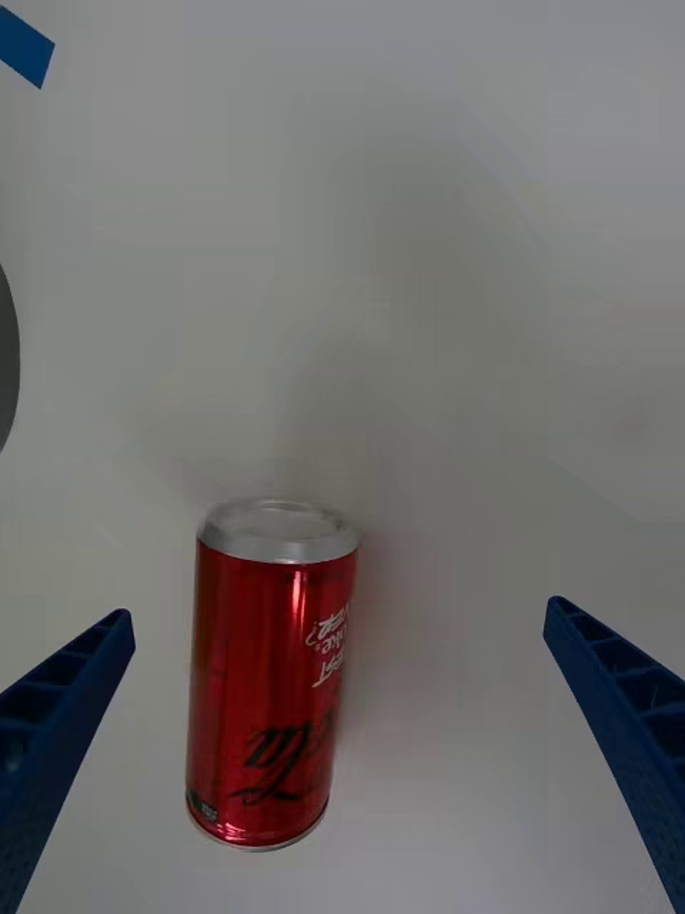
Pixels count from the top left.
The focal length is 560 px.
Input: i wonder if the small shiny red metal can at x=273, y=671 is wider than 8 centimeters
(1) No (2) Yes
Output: (1) No
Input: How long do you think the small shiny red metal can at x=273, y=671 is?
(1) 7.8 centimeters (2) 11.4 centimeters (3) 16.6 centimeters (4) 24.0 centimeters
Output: (2) 11.4 centimeters
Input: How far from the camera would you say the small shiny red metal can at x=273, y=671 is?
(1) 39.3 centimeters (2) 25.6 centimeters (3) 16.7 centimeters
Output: (3) 16.7 centimeters
